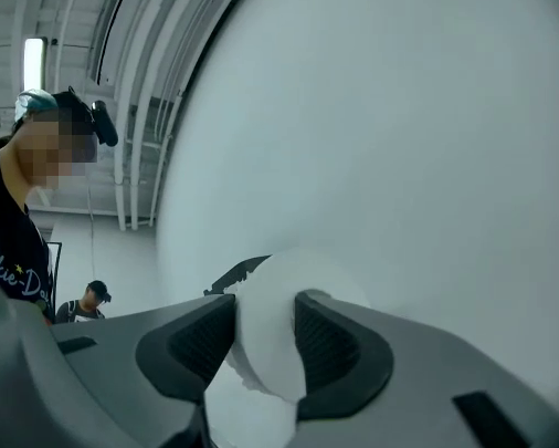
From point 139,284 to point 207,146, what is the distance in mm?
1948

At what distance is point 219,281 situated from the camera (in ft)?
0.758

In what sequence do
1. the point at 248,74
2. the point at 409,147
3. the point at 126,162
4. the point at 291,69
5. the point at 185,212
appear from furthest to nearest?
1. the point at 126,162
2. the point at 185,212
3. the point at 248,74
4. the point at 291,69
5. the point at 409,147

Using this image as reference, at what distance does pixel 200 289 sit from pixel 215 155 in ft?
1.611

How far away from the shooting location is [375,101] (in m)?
0.165

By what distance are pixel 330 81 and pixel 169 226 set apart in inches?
49.49

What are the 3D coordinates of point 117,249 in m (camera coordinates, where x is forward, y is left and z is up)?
(1.549, 2.001, -0.364)

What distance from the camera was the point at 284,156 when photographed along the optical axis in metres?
0.278

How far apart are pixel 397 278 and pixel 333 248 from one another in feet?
0.274

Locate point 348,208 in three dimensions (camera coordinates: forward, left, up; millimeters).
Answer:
(199, -85, 18)

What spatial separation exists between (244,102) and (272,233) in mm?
368

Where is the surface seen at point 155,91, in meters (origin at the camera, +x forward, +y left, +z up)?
(0.830, 0.923, 0.988)

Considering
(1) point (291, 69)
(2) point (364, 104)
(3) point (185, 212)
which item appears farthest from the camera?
(3) point (185, 212)

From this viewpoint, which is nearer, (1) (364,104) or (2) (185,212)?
(1) (364,104)

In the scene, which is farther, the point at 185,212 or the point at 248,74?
the point at 185,212

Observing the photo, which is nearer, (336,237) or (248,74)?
(336,237)

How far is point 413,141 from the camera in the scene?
0.464 ft

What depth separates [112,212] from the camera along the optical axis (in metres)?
1.557

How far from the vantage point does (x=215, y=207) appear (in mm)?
478

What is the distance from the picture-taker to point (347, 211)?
201 mm

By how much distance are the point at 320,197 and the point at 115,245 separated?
2.516m

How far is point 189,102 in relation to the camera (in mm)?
910

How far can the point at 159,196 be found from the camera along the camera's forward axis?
1.647 metres
